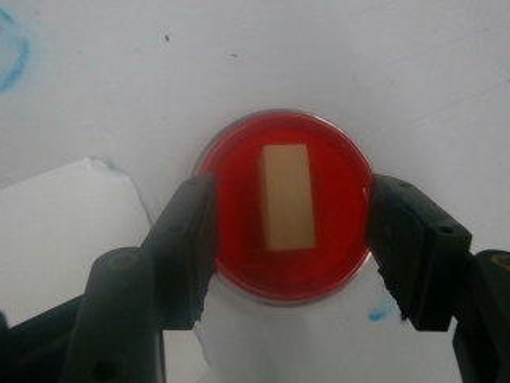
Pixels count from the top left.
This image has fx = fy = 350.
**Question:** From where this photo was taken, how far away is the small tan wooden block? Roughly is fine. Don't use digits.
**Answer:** twelve centimetres

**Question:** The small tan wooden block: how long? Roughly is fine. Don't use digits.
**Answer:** four centimetres

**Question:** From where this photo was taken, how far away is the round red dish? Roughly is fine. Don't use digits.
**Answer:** fourteen centimetres

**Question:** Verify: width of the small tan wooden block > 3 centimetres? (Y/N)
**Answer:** N

